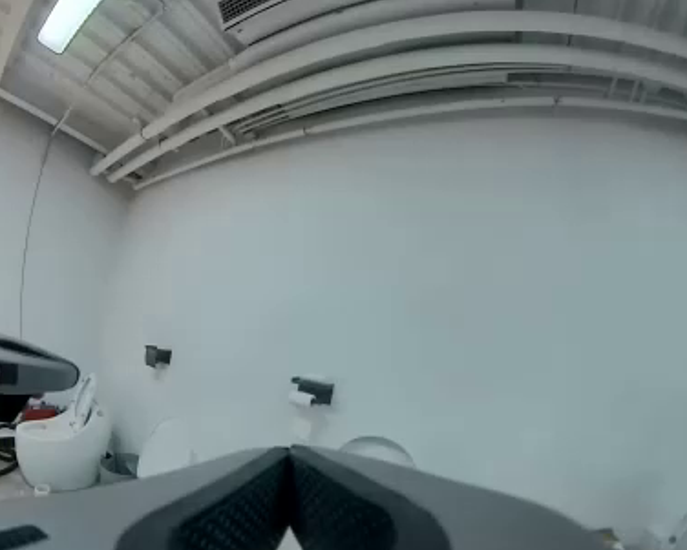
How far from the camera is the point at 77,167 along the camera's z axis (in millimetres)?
1804

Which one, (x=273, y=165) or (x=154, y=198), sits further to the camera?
(x=154, y=198)

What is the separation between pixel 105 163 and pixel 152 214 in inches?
25.86

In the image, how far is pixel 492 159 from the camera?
4.153ft

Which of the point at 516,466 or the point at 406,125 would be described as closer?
the point at 516,466

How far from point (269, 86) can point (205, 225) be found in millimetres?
989

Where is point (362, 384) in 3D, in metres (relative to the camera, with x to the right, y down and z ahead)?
(0.093, 0.464, 1.128)

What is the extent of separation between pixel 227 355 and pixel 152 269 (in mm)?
1105

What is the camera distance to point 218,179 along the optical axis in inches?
73.35

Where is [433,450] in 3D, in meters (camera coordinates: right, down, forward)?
(0.382, 0.672, 0.959)

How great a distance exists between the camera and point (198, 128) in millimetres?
1576

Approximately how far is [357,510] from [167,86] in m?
2.46

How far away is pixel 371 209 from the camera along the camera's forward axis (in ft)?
4.51

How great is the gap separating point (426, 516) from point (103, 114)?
9.638 feet

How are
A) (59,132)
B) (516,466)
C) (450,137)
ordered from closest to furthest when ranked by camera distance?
(516,466) < (450,137) < (59,132)

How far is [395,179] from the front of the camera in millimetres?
1386

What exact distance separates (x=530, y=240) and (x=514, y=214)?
0.433 feet

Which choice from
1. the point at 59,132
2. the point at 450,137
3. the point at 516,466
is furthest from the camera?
the point at 59,132

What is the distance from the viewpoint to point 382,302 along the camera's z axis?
3.989 ft

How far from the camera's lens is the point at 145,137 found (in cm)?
158.9

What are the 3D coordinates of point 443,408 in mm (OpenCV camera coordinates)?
(408, 510, 1006)

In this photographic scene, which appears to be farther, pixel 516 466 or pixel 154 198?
pixel 154 198

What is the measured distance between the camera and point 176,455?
0.91 meters
